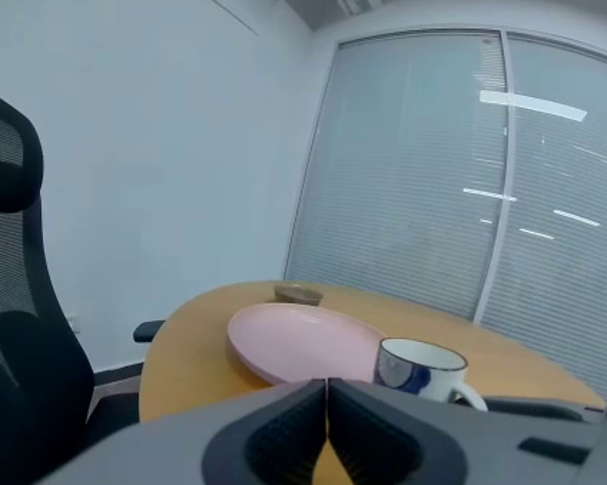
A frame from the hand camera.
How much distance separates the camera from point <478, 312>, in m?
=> Its depth is about 0.721 meters.
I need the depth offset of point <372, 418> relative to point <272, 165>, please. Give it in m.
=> Around -1.230 meters, I think.
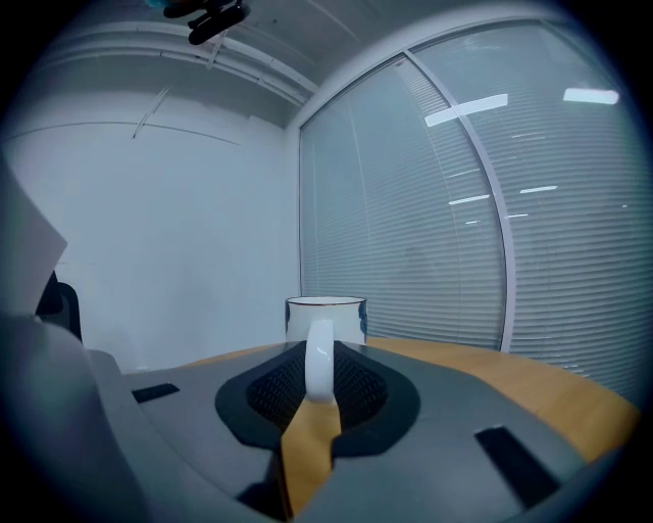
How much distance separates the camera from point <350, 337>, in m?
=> Its depth is about 0.114 meters.
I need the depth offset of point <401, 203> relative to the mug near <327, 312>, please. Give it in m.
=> Around 0.506 meters, I think.
